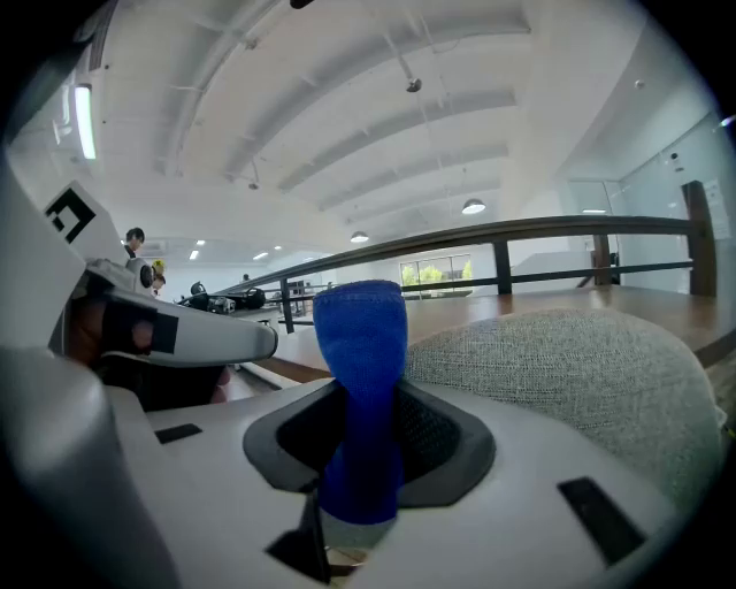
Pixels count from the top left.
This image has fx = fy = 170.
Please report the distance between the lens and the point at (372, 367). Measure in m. 0.090 m
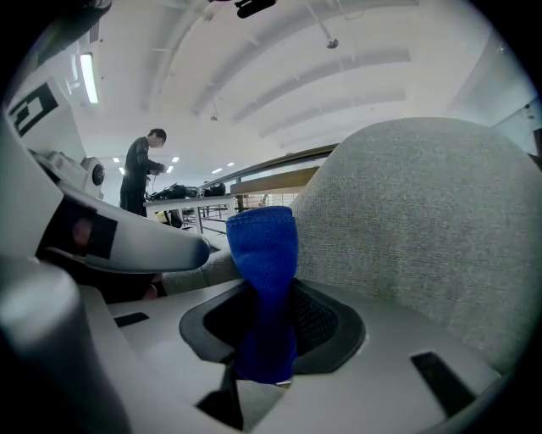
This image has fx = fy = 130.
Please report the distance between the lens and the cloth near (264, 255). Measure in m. 0.085 m
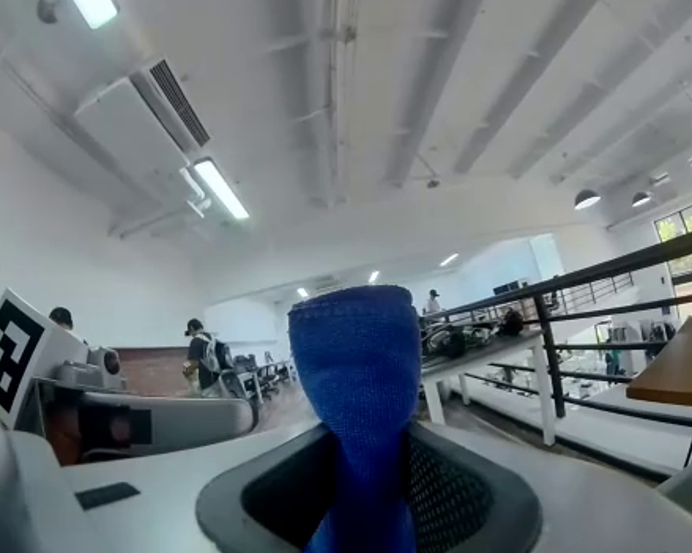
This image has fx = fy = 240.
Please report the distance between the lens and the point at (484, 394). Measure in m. 1.862 m
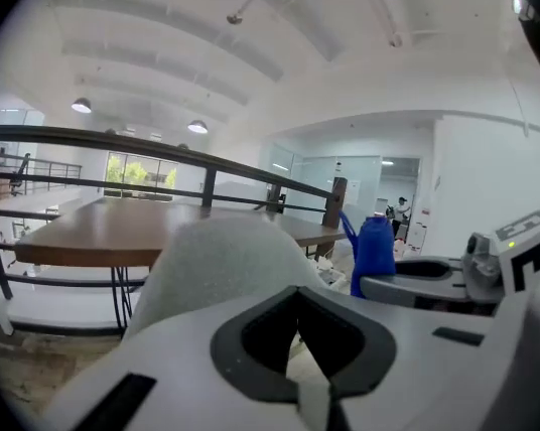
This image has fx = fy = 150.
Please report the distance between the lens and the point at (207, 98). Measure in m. 3.857 m
